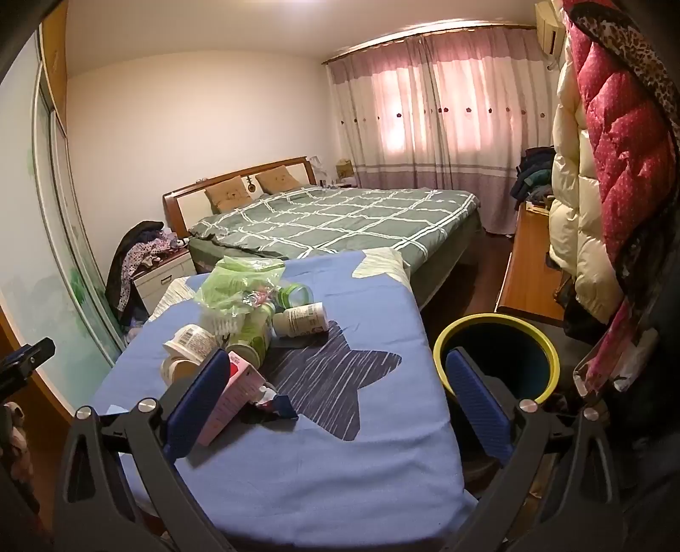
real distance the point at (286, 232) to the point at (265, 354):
136.1 cm
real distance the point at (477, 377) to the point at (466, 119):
319.7 cm
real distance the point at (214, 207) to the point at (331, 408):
252.0 cm
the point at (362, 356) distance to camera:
36.1 cm
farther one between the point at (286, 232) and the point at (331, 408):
the point at (286, 232)
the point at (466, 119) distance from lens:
229.3 cm
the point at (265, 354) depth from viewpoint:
37.1 cm
